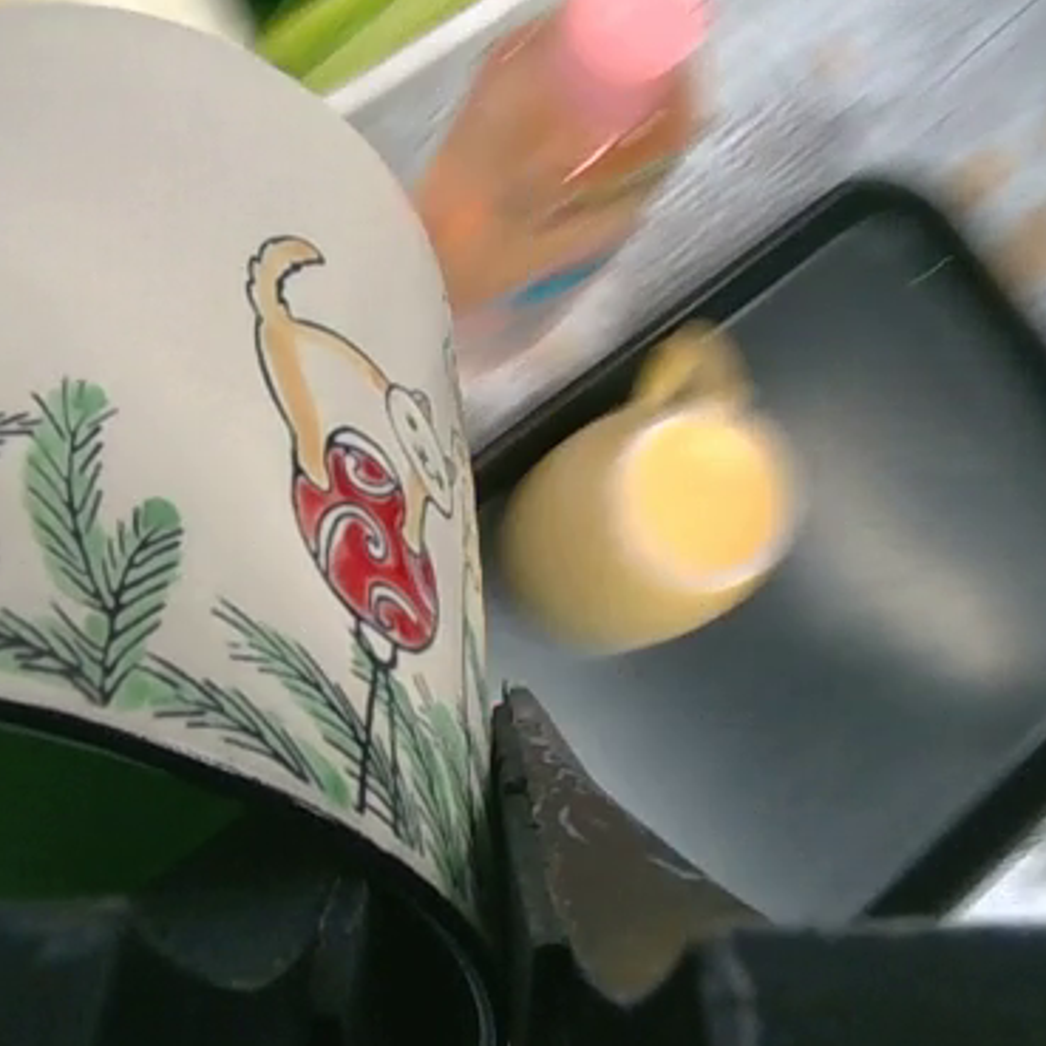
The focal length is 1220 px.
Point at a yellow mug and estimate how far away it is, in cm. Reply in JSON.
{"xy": [647, 525], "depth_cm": 36.0}
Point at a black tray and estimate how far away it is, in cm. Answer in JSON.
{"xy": [837, 741], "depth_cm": 47.0}
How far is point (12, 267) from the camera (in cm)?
10.0
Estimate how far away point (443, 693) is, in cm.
10.4
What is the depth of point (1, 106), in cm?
11.7
